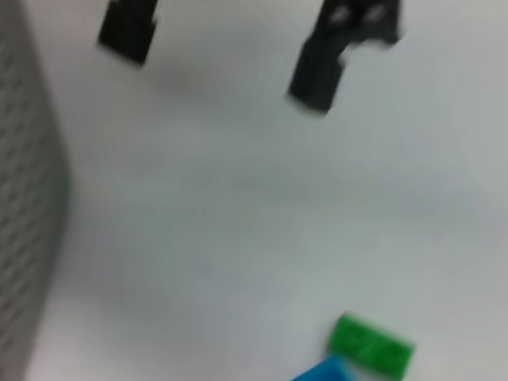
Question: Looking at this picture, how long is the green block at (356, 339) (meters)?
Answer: 0.030 m

